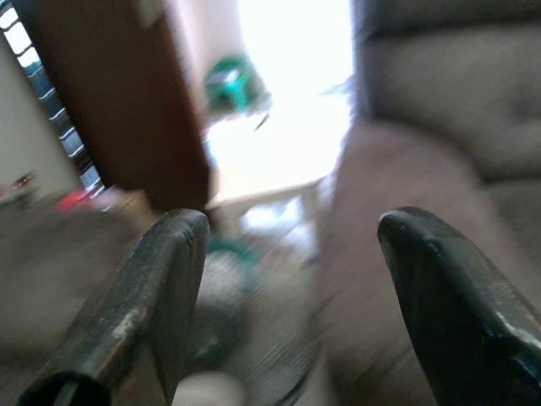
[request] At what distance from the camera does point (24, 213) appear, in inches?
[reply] 27.7 in
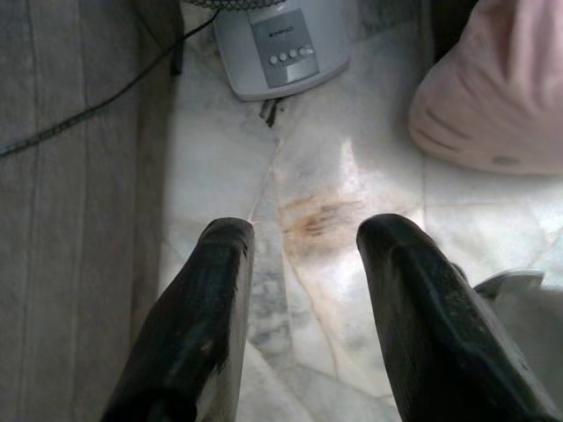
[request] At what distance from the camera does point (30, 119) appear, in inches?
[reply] 11.5 in
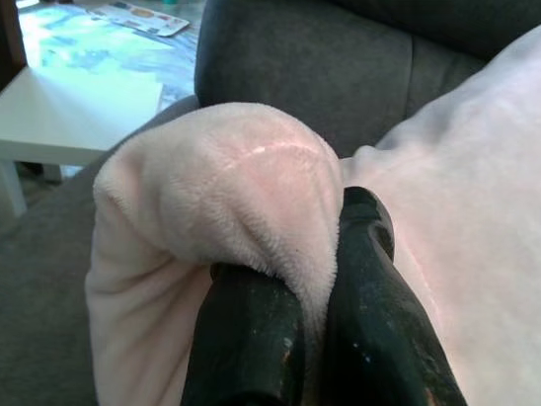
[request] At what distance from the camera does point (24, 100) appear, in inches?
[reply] 34.3 in
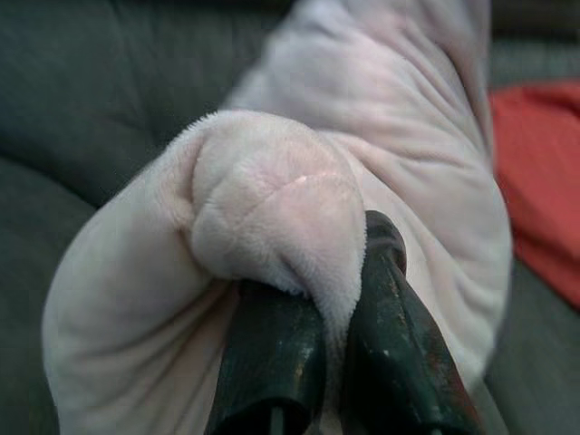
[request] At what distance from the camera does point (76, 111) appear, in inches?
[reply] 18.7 in
